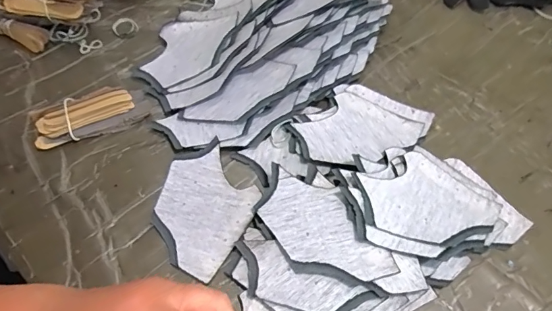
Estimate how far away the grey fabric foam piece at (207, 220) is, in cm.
41.7
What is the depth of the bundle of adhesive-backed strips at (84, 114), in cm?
46.0
